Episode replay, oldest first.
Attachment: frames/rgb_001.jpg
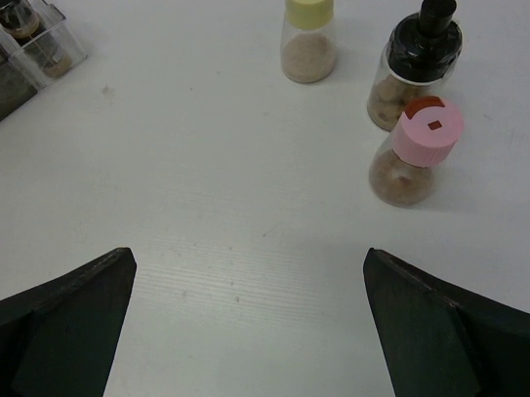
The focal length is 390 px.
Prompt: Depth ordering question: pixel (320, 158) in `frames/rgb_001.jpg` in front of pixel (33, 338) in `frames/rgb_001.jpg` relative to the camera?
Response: no

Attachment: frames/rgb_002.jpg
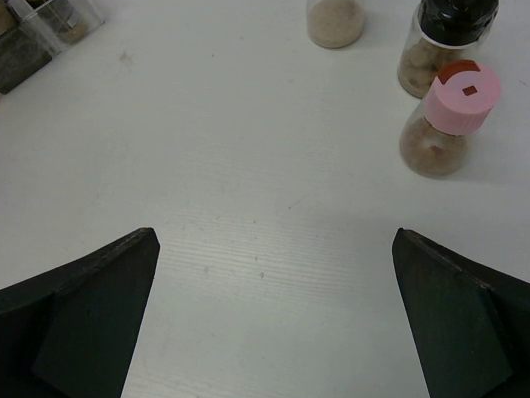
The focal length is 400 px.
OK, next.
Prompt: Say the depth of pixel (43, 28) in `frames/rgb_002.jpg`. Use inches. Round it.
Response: 17 inches

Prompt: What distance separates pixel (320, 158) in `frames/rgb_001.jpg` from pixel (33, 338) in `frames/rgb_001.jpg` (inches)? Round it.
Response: 14 inches

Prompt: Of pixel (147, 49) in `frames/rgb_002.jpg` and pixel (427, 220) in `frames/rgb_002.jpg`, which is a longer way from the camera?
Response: pixel (147, 49) in `frames/rgb_002.jpg`

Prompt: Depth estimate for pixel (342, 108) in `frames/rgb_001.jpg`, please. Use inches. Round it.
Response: 17 inches

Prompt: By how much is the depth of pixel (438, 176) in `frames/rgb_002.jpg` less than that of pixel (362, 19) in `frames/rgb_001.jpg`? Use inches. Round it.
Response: 4 inches

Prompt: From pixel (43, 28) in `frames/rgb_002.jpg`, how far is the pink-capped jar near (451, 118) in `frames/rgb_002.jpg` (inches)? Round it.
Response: 17 inches

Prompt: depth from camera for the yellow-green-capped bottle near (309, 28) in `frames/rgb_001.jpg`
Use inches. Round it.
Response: 15 inches

